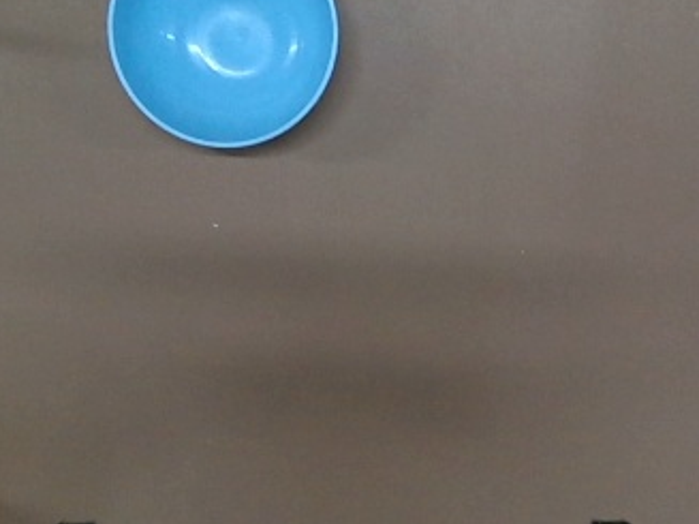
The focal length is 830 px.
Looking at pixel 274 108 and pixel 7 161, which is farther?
pixel 7 161

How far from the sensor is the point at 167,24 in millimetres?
514

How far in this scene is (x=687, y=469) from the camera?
58.1 cm

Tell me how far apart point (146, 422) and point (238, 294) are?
114mm

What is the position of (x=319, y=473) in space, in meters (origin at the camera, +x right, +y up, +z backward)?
(-0.020, -0.149, -0.593)

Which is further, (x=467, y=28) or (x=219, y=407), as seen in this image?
(x=219, y=407)

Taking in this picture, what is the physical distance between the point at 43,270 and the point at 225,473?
0.188 m

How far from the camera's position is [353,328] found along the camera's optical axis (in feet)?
1.873

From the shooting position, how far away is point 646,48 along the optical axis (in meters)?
0.524

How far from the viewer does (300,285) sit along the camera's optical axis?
1.859 ft

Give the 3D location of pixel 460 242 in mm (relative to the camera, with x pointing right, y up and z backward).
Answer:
(75, 13, -555)

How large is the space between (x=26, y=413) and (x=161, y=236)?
160 mm

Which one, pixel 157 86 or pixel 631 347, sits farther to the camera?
pixel 631 347

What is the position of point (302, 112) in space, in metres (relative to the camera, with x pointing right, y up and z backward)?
(-0.028, 0.090, -0.499)

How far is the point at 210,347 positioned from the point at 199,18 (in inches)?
8.64

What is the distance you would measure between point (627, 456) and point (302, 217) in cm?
28.4

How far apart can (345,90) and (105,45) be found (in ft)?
0.517

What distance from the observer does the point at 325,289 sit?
56.6cm

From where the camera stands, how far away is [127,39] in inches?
19.62

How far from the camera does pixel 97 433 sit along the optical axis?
1.951 feet

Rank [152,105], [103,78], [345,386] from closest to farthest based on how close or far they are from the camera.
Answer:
[152,105] → [103,78] → [345,386]

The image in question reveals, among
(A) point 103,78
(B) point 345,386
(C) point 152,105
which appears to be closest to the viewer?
(C) point 152,105

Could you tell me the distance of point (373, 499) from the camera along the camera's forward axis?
1.954 ft
